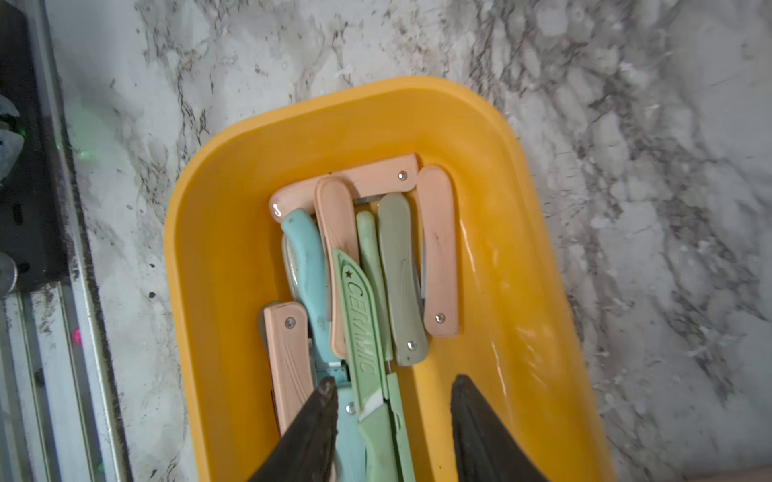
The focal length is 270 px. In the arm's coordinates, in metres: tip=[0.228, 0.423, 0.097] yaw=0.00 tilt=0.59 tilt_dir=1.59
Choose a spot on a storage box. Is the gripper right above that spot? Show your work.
Storage box: at (292, 120)
Where the gripper would land: (390, 349)
Offset right in the image ≈ -0.044 m
Offset up in the image ≈ 0.102 m
Image right, in the arm's axes = (cos(yaw), sin(yaw)) = (cos(0.00), sin(0.00)) = (1.000, 0.000)
Image up, in the arm's axes = (-sin(yaw), cos(yaw)) = (0.000, 1.000)
Move = offset right · image right + offset up · image up = -0.044 · (1.000, 0.000) + 0.102 · (0.000, 1.000) = (-0.044, 0.102) m
New position = tip + move = (0.228, 0.423) + (-0.044, 0.102) = (0.184, 0.525) m
Length of the move = √((-0.044)² + 0.102²) = 0.111 m
Lined up (within 0.02 m)? 0.111 ≥ 0.02, so no
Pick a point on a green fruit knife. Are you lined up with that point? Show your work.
Green fruit knife: at (361, 317)
Where the gripper would land: (390, 349)
Offset right in the image ≈ -0.016 m
Offset up in the image ≈ 0.017 m
Image right, in the arm's axes = (cos(yaw), sin(yaw)) = (cos(0.00), sin(0.00)) = (1.000, 0.000)
Image up, in the arm's axes = (-sin(yaw), cos(yaw)) = (0.000, 1.000)
Move = offset right · image right + offset up · image up = -0.016 · (1.000, 0.000) + 0.017 · (0.000, 1.000) = (-0.016, 0.017) m
New position = tip + move = (0.228, 0.423) + (-0.016, 0.017) = (0.212, 0.440) m
Length of the move = √((-0.016)² + 0.017²) = 0.023 m
Lined up (within 0.02 m)? 0.023 ≥ 0.02, so no
